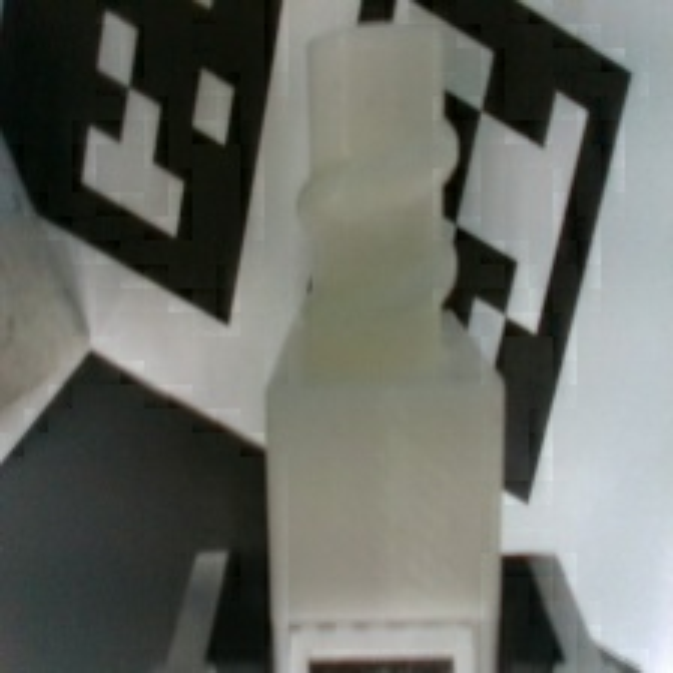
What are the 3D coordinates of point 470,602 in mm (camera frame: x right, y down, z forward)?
(18, 21, 65)

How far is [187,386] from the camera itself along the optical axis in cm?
9.3

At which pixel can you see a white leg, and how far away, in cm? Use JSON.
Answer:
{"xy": [377, 392], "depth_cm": 6.3}

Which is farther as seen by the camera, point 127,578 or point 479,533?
point 127,578

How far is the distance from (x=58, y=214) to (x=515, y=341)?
8.8 centimetres

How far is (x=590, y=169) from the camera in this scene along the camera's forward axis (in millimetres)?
88

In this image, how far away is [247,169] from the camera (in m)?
0.089

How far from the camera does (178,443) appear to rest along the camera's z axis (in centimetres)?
9.4

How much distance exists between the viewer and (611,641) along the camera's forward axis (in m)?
0.097

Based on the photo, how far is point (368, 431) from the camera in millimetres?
63

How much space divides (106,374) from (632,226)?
0.332 feet

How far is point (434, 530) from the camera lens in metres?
0.064

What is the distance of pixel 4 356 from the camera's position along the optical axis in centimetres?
7.0

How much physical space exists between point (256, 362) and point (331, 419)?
3.3cm

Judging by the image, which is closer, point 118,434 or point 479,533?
point 479,533

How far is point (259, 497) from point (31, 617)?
1.96 inches

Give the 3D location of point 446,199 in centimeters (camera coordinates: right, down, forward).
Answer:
(2.0, -1.4, 8.9)
